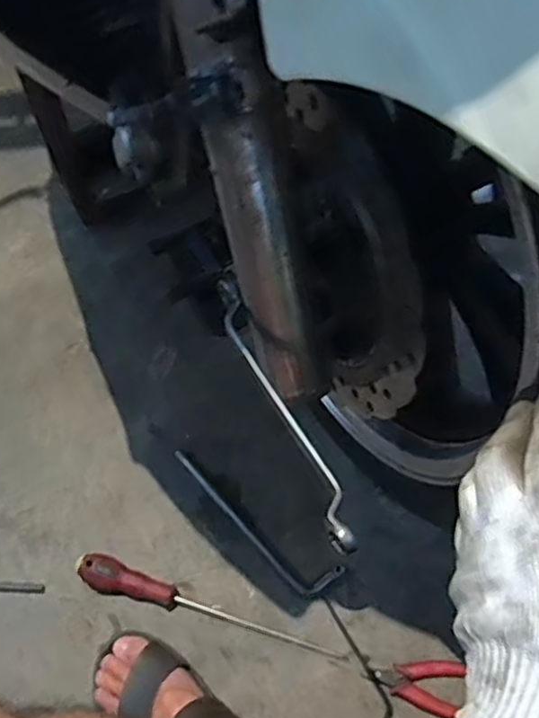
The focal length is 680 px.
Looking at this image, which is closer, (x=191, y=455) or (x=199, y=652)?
(x=199, y=652)

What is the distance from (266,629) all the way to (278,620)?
0.68 inches

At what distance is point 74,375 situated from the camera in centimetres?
93.1

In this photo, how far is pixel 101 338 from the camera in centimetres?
95.5

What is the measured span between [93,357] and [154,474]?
0.635 feet

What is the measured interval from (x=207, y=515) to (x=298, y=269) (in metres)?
0.48

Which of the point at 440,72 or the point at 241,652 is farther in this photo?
the point at 241,652

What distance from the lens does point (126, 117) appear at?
0.55 m

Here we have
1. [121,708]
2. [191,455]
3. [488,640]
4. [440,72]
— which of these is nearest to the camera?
[440,72]

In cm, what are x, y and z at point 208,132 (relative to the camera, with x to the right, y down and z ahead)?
(-3.2, -12.0, 37.8)

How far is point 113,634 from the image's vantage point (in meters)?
0.76

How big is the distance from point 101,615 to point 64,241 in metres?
0.55

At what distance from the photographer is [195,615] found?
76.1 centimetres

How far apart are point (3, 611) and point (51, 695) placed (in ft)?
0.39

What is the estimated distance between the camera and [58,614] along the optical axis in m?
0.77

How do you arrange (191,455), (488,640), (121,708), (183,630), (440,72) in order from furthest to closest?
1. (191,455)
2. (183,630)
3. (121,708)
4. (488,640)
5. (440,72)

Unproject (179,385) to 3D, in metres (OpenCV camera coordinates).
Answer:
(-0.122, 0.036, 0.927)

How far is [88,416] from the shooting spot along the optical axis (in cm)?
89.5

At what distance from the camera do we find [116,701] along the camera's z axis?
0.69 meters

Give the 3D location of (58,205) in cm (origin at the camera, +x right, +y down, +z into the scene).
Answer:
(-32.2, -23.3, 108.0)

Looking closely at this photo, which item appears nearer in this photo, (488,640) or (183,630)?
(488,640)

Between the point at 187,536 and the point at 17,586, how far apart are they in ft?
0.67

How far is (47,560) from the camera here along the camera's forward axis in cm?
80.8
